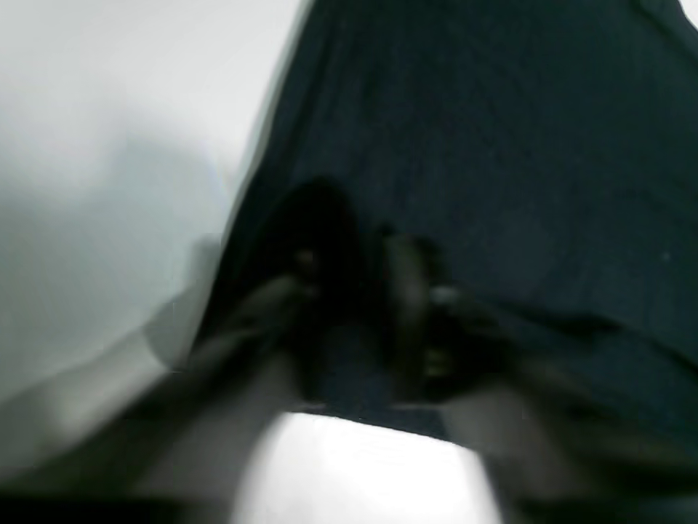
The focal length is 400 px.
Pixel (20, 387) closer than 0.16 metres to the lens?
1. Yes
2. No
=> 1.
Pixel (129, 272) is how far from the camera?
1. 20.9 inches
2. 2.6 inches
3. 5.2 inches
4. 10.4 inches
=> 3.
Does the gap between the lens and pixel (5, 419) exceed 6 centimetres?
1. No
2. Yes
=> 2.
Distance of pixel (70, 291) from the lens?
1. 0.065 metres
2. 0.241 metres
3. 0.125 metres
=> 3.
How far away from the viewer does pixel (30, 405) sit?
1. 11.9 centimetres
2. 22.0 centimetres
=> 1.
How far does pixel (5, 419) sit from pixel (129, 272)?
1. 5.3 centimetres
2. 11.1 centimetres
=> 1.
